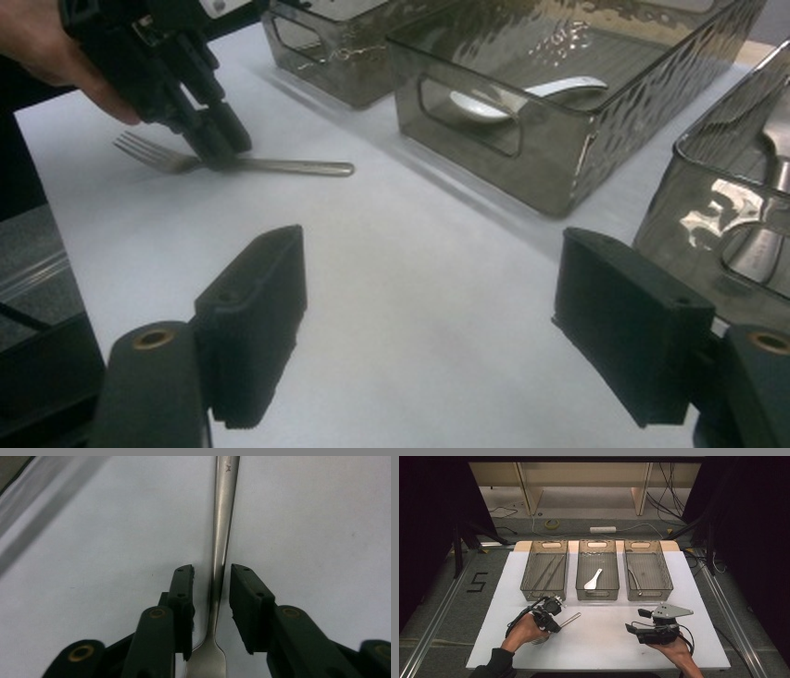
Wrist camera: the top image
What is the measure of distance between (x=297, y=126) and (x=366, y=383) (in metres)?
0.235

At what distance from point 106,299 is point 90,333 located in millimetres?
186

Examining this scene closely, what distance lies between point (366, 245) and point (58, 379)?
1.037ft

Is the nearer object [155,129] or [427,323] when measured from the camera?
[427,323]

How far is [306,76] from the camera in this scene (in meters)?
0.389

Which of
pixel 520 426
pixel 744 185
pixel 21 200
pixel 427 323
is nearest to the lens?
pixel 744 185

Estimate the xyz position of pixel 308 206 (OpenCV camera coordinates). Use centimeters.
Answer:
(-5.9, -1.3, 28.0)

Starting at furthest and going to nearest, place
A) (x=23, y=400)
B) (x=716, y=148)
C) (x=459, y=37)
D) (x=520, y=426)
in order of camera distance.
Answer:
(x=23, y=400)
(x=459, y=37)
(x=716, y=148)
(x=520, y=426)

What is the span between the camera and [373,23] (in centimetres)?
31.3

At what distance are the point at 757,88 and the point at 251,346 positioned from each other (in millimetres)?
290

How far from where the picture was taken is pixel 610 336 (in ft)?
0.271

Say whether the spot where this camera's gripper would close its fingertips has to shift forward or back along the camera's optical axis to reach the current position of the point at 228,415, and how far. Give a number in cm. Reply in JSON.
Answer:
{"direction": "back", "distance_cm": 4.2}

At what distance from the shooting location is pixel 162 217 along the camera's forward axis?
0.951 ft

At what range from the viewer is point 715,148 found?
23.5 centimetres

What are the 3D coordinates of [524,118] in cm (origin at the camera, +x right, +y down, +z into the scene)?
(7.0, -5.7, 21.6)

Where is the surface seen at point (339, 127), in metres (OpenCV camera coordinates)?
(-0.045, -0.082, 0.340)

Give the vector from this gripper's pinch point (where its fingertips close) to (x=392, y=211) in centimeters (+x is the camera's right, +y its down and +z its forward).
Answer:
(-1.0, -1.7, 15.5)

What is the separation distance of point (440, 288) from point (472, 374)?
0.050 metres

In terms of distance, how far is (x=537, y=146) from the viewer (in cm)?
22.1

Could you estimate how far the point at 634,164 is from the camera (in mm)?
271

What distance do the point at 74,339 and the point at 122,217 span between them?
0.174 meters

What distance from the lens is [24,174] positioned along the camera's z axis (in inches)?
42.57

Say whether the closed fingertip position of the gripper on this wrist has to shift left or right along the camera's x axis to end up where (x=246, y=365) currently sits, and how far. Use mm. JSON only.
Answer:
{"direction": "left", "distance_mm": 34}

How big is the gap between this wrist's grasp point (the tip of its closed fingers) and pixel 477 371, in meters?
0.104

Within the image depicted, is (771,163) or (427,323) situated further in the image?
(771,163)

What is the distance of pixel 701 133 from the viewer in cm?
18.7
